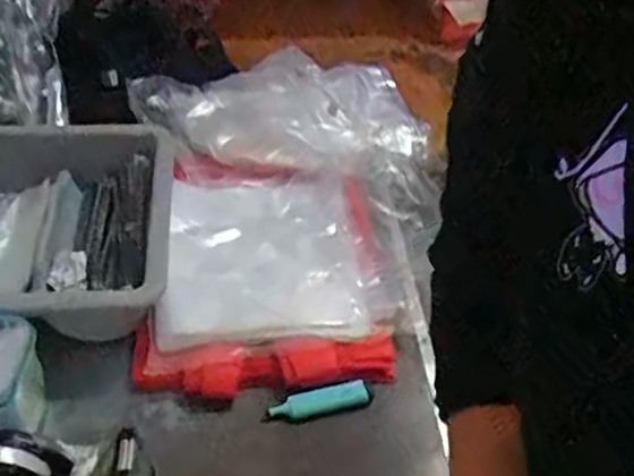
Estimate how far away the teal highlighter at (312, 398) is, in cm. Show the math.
Edges: (265, 415), (369, 390)
Real span ≈ 10.4 cm
Apparent span = sqrt((369 - 265)^2 + (415 - 390)^2) = 107 px
Focal length ≈ 740 px
Distance = focal length * real span / apparent span = 740 * 10.4 / 107 = 71.9 cm
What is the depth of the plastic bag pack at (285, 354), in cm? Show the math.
Edges: (133, 344), (395, 344)
Real span ≈ 29.1 cm
Apparent span = 395 - 133 = 262 px
Distance = focal length * real span / apparent span = 740 * 29.1 / 262 = 82.2 cm
